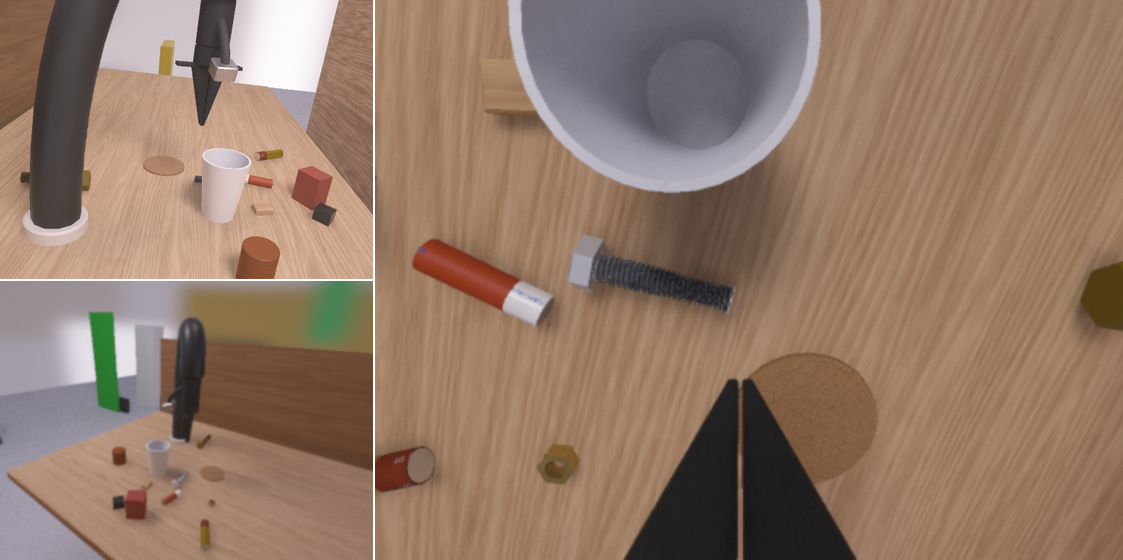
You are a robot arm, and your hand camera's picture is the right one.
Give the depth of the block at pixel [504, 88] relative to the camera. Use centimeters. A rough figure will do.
Around 19 centimeters.
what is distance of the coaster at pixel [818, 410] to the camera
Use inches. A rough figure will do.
Around 10 inches.
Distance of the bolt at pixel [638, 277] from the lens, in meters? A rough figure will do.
Around 0.21 meters.
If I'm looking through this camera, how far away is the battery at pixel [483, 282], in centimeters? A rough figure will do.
Around 21 centimeters.
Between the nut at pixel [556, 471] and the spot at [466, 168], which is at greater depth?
The nut at pixel [556, 471].
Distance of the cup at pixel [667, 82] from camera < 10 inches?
Yes.
